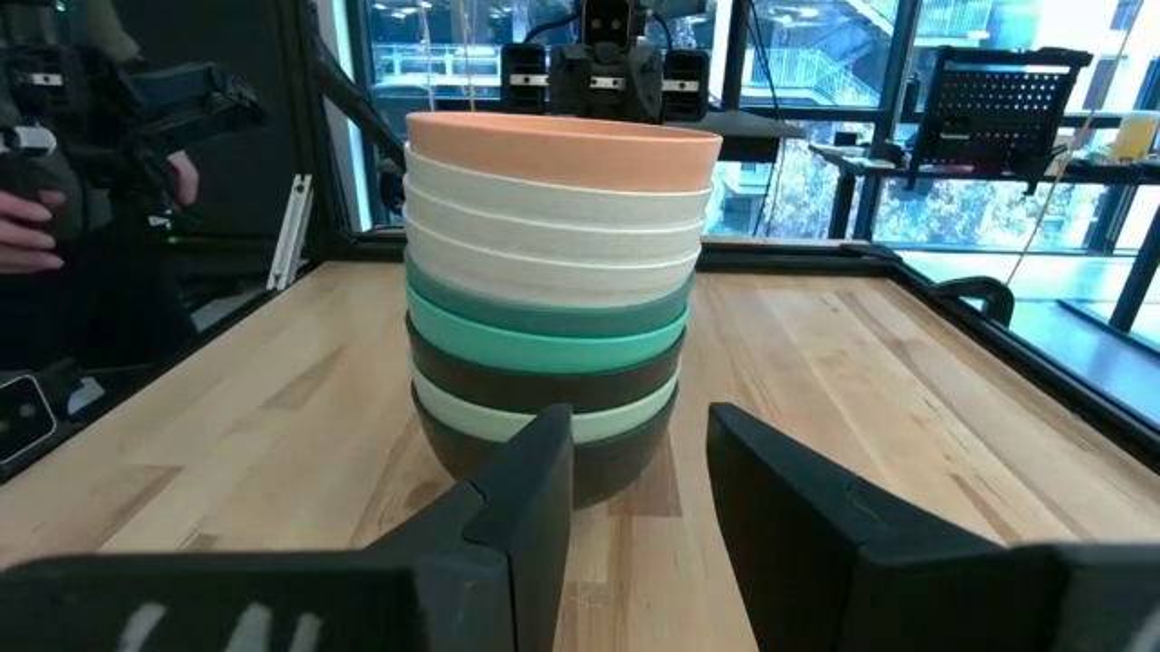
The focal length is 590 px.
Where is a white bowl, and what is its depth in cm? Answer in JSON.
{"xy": [562, 205], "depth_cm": 22.7}
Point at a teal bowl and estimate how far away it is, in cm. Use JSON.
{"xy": [521, 352], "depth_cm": 25.4}
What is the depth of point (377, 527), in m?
0.331
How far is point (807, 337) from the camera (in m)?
0.583
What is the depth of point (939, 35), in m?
3.493
